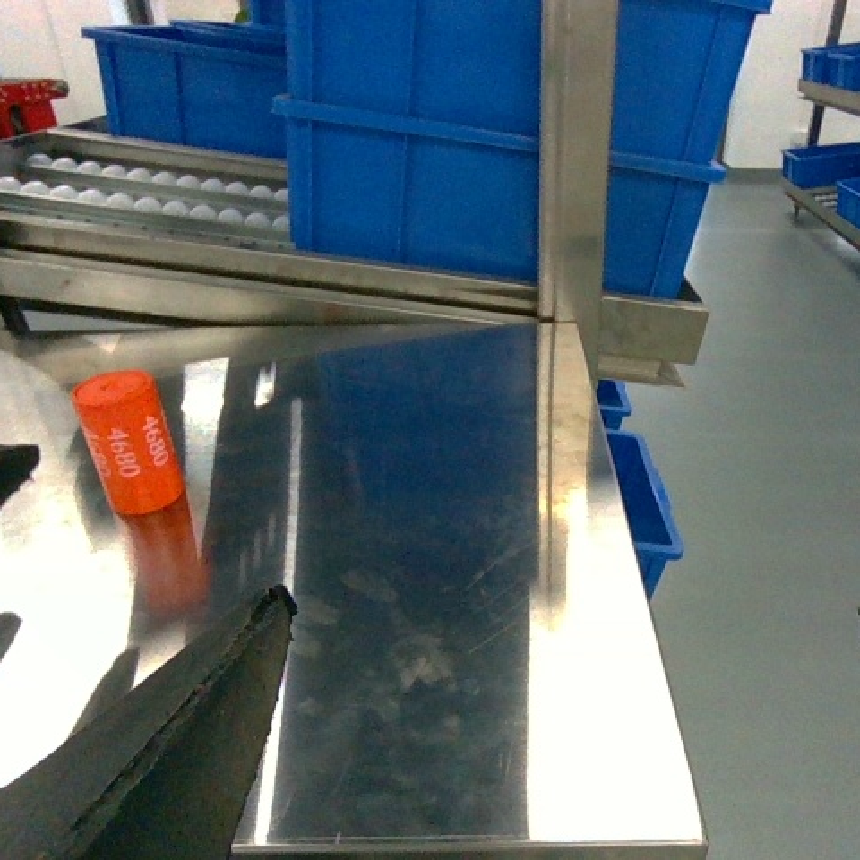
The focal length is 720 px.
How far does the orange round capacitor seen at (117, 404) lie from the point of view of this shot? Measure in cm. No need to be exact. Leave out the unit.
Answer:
42
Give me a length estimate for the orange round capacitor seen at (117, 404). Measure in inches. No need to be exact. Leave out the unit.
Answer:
4
